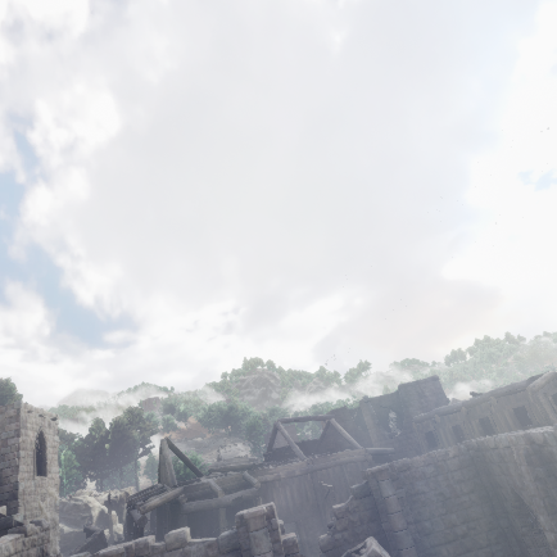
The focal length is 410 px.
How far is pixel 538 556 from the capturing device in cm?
1668

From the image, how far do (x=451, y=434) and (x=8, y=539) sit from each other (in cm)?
2328

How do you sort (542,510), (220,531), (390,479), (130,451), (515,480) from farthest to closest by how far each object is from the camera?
(130,451) > (220,531) > (390,479) > (515,480) > (542,510)

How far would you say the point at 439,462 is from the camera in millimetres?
19152

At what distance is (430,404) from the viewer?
1529 inches

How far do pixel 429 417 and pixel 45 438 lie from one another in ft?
85.0

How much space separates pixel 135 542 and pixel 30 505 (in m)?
16.1

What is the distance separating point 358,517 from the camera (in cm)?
1824

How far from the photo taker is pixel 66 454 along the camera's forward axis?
224 feet

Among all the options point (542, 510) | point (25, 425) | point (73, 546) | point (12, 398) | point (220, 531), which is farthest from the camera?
point (12, 398)

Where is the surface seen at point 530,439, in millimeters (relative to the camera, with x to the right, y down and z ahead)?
(8375, 5402, 14618)

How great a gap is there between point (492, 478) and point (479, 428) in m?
6.41

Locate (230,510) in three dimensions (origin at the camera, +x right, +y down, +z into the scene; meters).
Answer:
(-3.16, 14.56, 26.34)

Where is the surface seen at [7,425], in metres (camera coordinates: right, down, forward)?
(-16.92, 9.15, 24.87)

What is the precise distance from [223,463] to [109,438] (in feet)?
83.8

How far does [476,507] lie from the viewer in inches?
727

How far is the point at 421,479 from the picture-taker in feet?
61.9

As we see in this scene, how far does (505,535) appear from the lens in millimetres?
17987

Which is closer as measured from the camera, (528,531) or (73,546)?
(528,531)

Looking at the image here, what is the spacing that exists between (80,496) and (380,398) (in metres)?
33.4

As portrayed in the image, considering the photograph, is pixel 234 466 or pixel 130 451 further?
pixel 130 451

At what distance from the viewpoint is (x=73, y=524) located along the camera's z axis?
4121cm

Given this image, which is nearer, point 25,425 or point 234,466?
point 25,425
